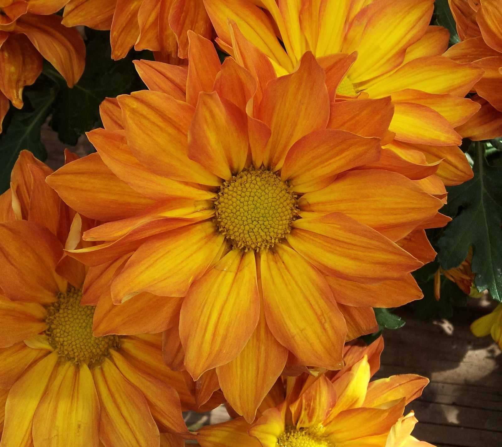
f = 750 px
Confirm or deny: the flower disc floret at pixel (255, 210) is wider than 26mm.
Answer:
No
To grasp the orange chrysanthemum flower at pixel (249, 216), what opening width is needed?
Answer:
64mm
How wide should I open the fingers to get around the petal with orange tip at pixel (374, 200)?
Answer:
10mm
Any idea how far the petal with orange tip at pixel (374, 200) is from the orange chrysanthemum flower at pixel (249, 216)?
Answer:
27mm
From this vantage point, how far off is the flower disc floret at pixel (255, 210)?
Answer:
148mm
